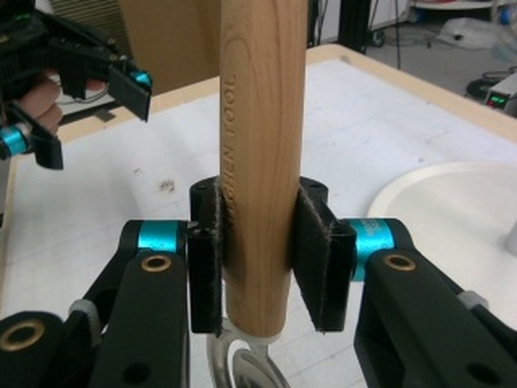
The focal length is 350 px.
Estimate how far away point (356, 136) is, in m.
0.398
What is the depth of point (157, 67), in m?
1.785
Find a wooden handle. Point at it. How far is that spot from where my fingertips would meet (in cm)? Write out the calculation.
Where the fingertips would meet: at (248, 213), depth ≈ 11.2 cm
Wooden handle: at (264, 23), depth ≈ 7.7 cm
Forward = object depth - fingertip depth = 7.7 - 11.2 = -3.5 cm
Right of the fingertips ≈ 0.1 cm
Down from the fingertips ≈ -4.4 cm
Total distance = √(forward² + right² + down²) = √((-3.5)² + 0.1² + (-4.4)²) = 5.6 cm
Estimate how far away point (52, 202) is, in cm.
38.9
